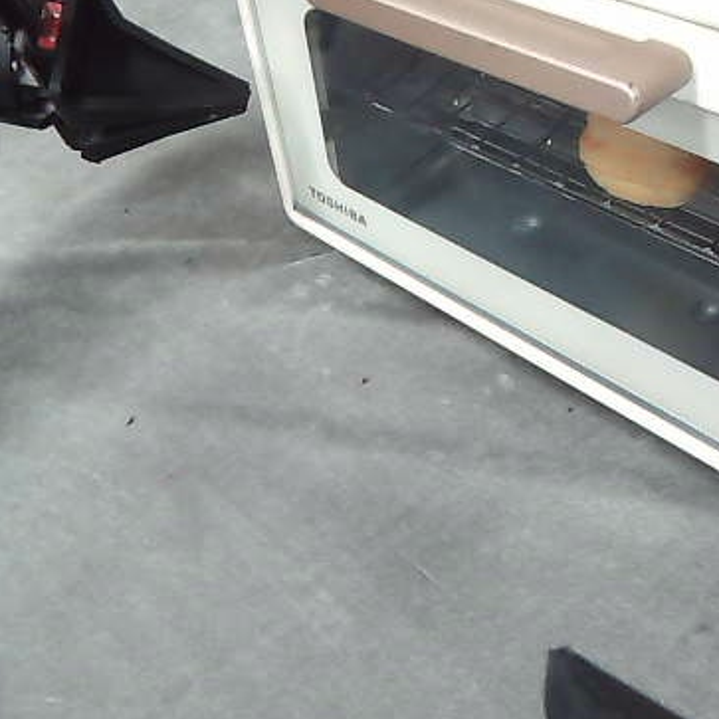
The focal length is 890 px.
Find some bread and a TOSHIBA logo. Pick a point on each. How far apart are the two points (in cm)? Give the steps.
Bread: at (636, 167), depth ~ 33.7 cm
TOSHIBA logo: at (351, 212), depth ~ 45.8 cm
Difference across the image ~ 9.7 cm
Depth difference = 45.8 - 33.7 = 12.1 cm
Total distance = sqrt(difference across the image**2 + depth difference**2) = sqrt(9.7**2 + 12.1**2) = 15.5 cm
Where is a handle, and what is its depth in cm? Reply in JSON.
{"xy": [597, 72], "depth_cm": 24.7}
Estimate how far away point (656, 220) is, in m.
0.362
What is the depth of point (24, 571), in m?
0.424
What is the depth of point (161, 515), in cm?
42.8
